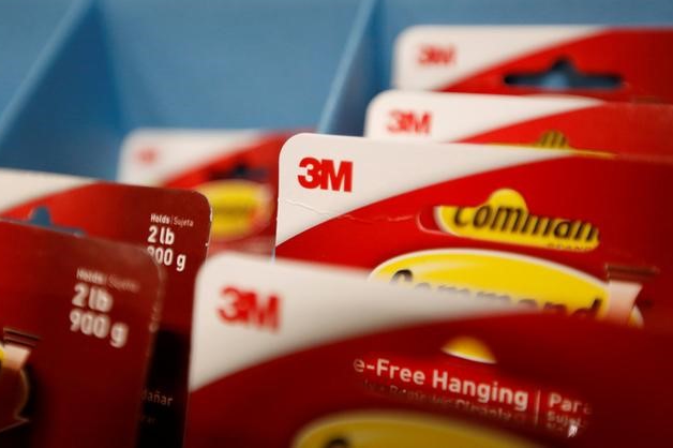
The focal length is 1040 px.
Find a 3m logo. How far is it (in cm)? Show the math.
Pixel: (250, 309)
Opposite edges: (225, 302), (279, 317)
Size in pixels = √((279 - 225)² + (317 - 302)²) = 56 px
Real size ≈ 1.1 cm
Distance = focal length · real size / size in pixels = 1040 · 1.1 / 56 = 20.4 cm
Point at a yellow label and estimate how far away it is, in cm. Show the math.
Pixel: (510, 281)
Opposite edges: (382, 264), (632, 302)
Size in pixels = √((632 - 382)² + (302 - 264)²) = 253 px
Real size ≈ 5.6 cm
Distance = focal length · real size / size in pixels = 1040 · 5.6 / 253 = 23.0 cm
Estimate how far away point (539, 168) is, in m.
0.226
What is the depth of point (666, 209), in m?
0.218
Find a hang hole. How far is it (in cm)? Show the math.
Pixel: (564, 78)
Opposite edges: (504, 77), (622, 79)
Size in pixels = √((622 - 504)² + (79 - 77)²) = 118 px
Real size ≈ 3.4 cm
Distance = focal length · real size / size in pixels = 1040 · 3.4 / 118 = 30.0 cm
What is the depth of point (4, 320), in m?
0.228
